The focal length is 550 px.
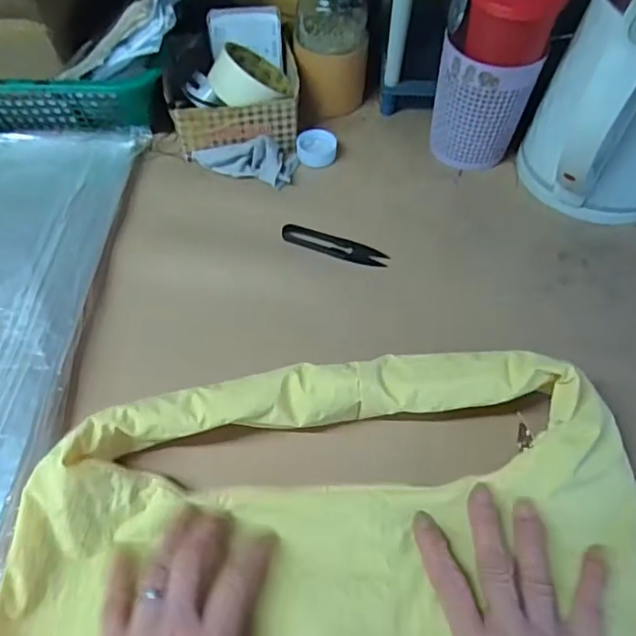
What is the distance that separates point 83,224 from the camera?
495mm

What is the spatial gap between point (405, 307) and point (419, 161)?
197 millimetres

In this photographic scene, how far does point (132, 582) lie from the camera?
0.321 m

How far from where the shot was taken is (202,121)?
54.7 cm

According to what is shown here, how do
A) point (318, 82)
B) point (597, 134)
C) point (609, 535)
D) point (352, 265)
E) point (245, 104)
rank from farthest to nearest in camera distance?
point (318, 82)
point (245, 104)
point (352, 265)
point (597, 134)
point (609, 535)

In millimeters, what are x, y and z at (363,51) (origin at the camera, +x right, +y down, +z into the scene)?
(49, -287, 603)

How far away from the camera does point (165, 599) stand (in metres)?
0.302

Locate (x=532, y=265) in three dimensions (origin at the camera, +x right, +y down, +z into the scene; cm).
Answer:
(19.4, -4.7, 50.6)

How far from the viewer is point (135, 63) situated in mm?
539

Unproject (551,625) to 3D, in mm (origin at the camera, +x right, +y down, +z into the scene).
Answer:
(134, 177, 319)

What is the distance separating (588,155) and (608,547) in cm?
29.0

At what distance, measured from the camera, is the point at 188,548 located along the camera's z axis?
12.44 inches

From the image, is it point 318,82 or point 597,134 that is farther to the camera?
point 318,82

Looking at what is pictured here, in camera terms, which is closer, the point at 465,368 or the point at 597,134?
the point at 465,368

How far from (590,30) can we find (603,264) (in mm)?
195

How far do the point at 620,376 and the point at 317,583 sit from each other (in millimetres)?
288

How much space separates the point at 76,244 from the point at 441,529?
0.376 metres

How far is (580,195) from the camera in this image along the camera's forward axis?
0.521 metres

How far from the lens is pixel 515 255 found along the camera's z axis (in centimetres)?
51.1

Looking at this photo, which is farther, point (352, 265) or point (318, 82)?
point (318, 82)

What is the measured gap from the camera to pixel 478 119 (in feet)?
1.760

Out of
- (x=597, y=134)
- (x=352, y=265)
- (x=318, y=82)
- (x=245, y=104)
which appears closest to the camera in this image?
(x=597, y=134)

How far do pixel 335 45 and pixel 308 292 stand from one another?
0.948ft
